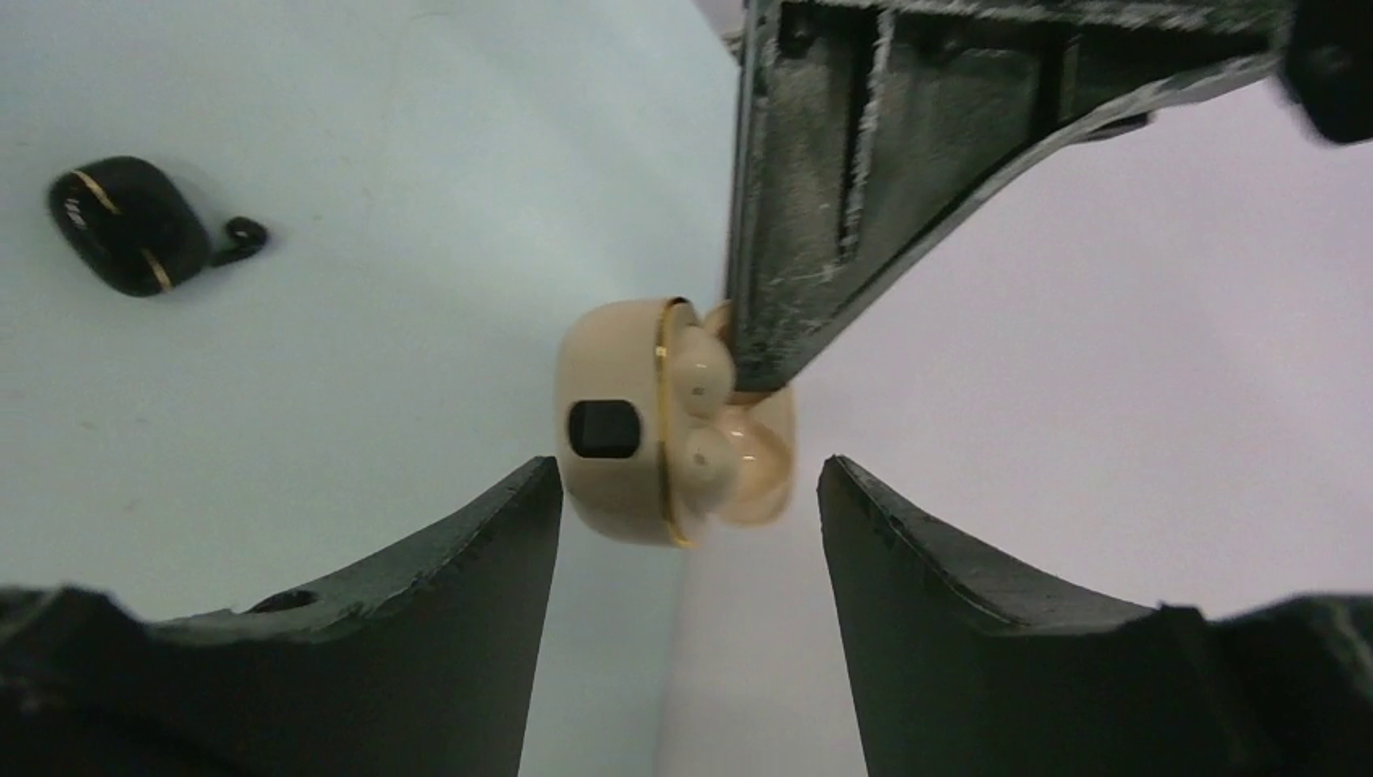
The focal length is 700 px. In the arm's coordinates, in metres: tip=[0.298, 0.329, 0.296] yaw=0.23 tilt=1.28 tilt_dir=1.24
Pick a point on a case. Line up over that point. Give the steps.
Case: at (619, 445)
Where the gripper would land: (690, 471)
Offset right in the image ≈ -0.013 m
Offset up in the image ≈ 0.005 m
Image right, in the arm's axes = (cos(yaw), sin(yaw)) = (cos(0.23), sin(0.23)) = (0.974, 0.228)
Image up, in the arm's axes = (-sin(yaw), cos(yaw)) = (-0.228, 0.974)
Move = offset right * image right + offset up * image up = -0.013 * (0.974, 0.228) + 0.005 * (-0.228, 0.974) = (-0.014, 0.002) m
Target = tip + move = (0.298, 0.329) + (-0.014, 0.002) = (0.284, 0.331) m
Distance to move = sqrt((-0.014)^2 + 0.002^2) = 0.014 m
Lined up already (within 0.02 m)? 0.014 < 0.02, so yes
